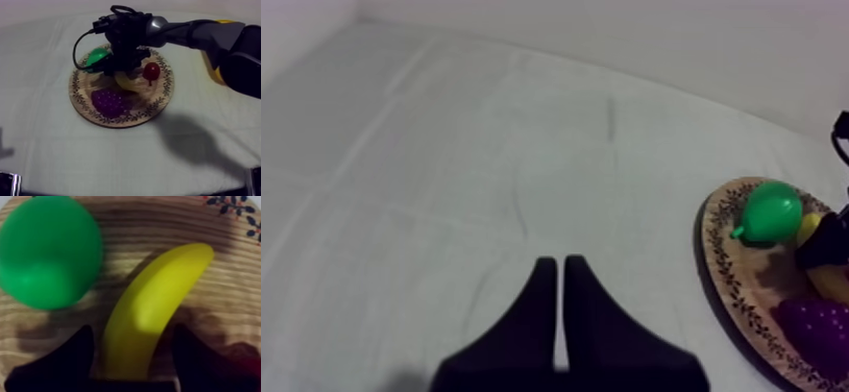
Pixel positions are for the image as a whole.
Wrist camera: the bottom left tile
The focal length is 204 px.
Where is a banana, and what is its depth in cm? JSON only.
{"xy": [158, 296], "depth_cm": 10.5}
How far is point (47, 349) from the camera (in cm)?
14.0
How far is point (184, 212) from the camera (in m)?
0.129
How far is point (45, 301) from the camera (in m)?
0.095
